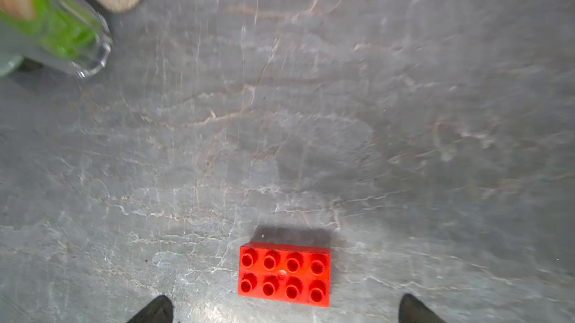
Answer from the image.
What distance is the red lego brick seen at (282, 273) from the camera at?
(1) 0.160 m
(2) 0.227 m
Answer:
(1)
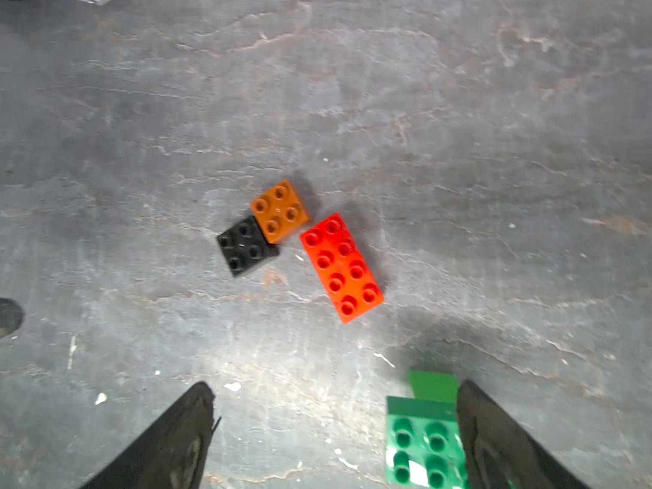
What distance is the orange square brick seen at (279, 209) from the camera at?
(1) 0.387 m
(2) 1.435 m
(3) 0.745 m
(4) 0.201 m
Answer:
(4)
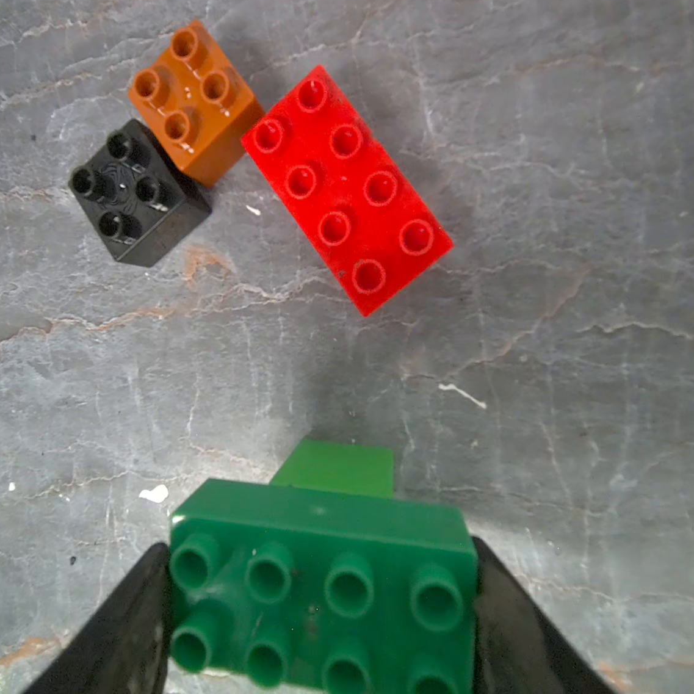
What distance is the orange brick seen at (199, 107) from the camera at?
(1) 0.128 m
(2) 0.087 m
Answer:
(1)
